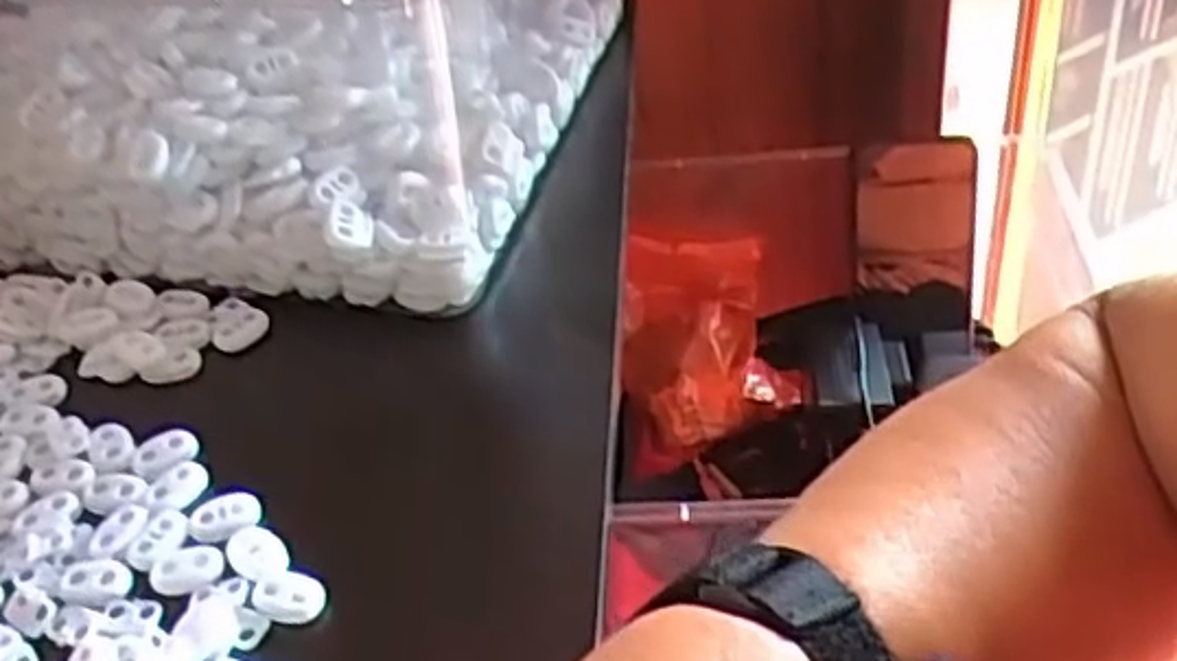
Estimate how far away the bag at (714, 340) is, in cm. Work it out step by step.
Edges: (648, 236), (648, 475)
True size ≈ 15.0 cm
Size in pixels = 475 − 236 = 239 px
Focal length ≈ 1250 px
Distance = focal length × true size ÷ size in pixels = 1250 × 15.0 ÷ 239 = 78.5 cm
